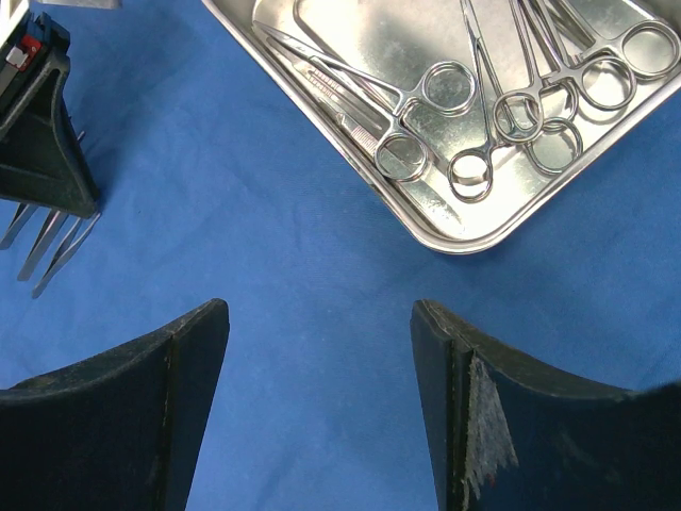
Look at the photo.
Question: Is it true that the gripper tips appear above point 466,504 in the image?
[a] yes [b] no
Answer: a

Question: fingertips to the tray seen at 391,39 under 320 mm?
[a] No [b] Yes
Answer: b

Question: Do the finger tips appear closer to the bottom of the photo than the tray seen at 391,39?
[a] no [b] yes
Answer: b

